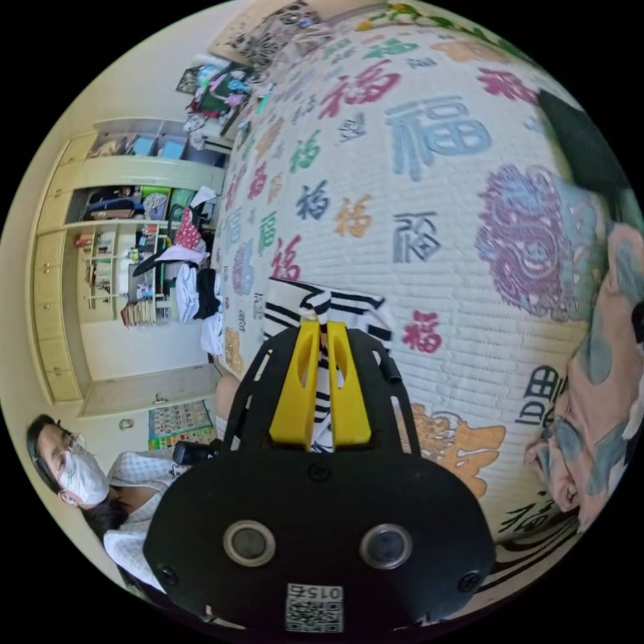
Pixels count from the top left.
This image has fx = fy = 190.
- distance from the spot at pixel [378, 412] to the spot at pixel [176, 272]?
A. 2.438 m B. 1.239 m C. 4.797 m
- A. 2.438 m
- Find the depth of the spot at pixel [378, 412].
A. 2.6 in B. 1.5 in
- A. 2.6 in
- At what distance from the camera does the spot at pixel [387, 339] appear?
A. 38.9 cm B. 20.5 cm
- B. 20.5 cm
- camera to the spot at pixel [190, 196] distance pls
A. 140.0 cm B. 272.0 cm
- A. 140.0 cm
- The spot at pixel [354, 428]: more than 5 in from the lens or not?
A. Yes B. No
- B. No
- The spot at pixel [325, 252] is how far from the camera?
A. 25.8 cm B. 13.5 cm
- A. 25.8 cm
